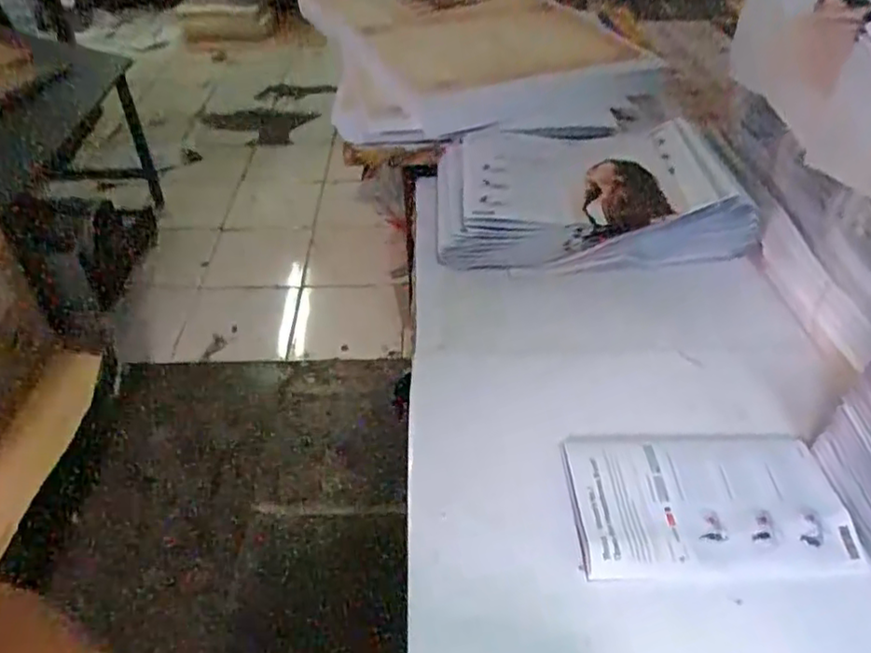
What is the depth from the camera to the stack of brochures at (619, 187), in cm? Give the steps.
Opposite edges: (437, 221), (755, 205)
Real size across the line of sight ≈ 33.9 cm
Apparent size = √((755 - 437)² + (221 - 205)²) = 318 px
Focal length ≈ 640 px
Depth = focal length × real size / apparent size = 640 × 33.9 / 318 = 68.2 cm
